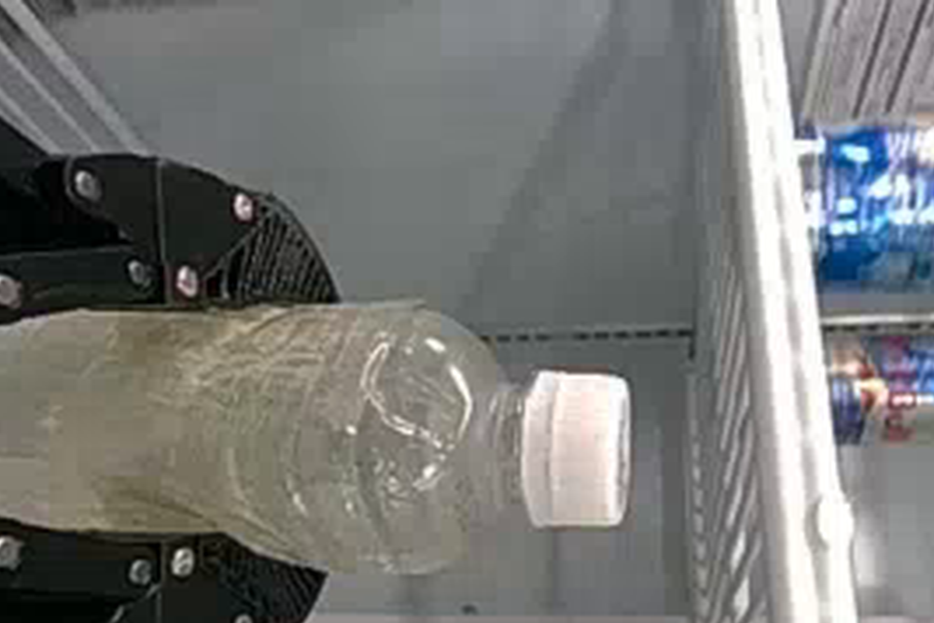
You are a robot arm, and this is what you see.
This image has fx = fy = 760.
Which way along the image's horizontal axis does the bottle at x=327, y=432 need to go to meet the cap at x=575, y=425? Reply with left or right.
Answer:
right
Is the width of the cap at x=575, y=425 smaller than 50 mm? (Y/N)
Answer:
Y
